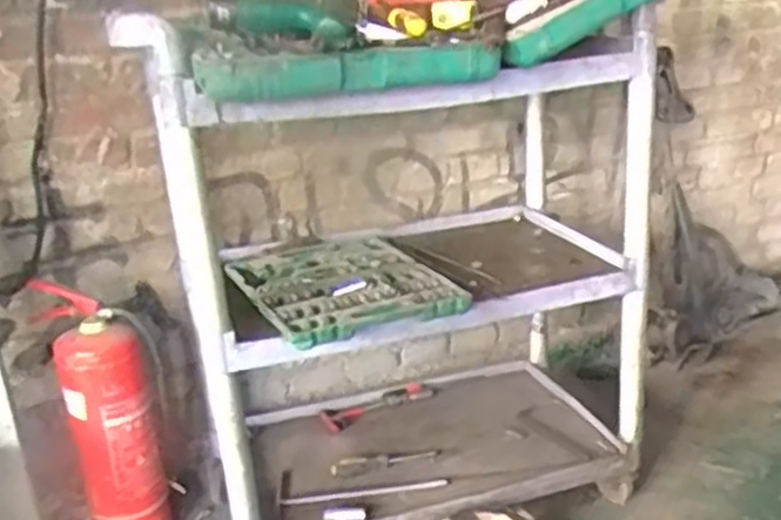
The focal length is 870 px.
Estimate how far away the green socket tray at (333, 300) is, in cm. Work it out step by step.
Endpoints: (223, 266), (472, 303)
Actual span ≈ 39.5 cm
Apparent span = √((472 - 223)² + (303 - 266)²) = 252 px
Depth = focal length · actual span / apparent span = 870 · 39.5 / 252 = 136.4 cm
